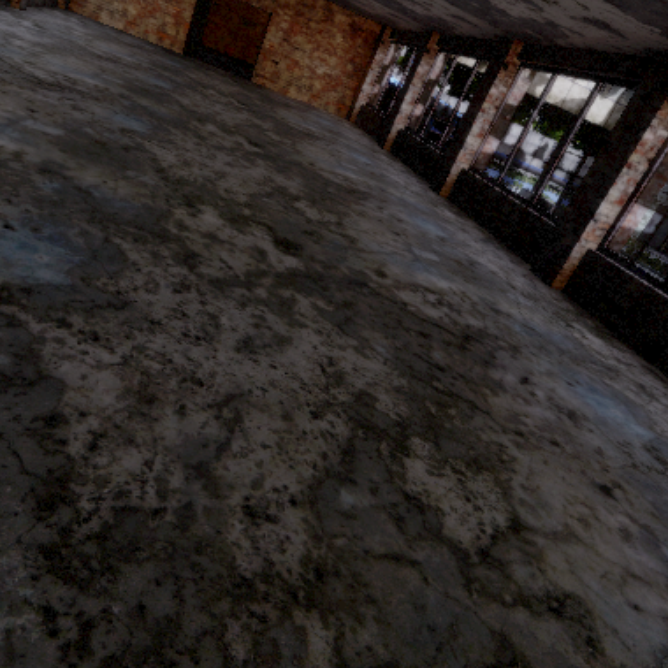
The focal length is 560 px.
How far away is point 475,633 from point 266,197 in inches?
204

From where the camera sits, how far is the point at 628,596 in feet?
9.13

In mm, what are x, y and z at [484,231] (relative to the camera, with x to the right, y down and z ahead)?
(2663, -1869, 10173)

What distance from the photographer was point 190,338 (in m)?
3.17

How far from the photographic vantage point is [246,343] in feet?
11.1

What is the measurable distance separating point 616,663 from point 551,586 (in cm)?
35

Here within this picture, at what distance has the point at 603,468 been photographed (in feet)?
12.6

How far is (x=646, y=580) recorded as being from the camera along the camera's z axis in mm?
2948

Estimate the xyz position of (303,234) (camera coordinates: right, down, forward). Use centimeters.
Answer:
(-33, -103, 573)

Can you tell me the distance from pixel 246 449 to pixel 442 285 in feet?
13.1

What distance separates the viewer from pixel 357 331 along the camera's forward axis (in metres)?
4.18

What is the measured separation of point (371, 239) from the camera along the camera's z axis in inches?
260

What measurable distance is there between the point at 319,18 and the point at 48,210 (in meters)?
17.3

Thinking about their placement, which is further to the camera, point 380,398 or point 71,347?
point 380,398

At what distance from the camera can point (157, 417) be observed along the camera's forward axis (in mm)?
2492

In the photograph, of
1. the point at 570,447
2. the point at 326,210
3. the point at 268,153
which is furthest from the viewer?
the point at 268,153

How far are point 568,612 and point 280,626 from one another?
1350 mm

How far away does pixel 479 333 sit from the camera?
522 cm

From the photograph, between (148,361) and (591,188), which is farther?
(591,188)

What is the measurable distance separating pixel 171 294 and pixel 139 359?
0.81 meters

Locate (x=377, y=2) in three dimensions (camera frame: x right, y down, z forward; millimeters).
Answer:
(1027, -8148, 13489)

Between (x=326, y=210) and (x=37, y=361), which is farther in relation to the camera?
(x=326, y=210)

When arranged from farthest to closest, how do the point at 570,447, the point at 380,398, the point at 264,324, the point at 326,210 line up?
1. the point at 326,210
2. the point at 570,447
3. the point at 264,324
4. the point at 380,398
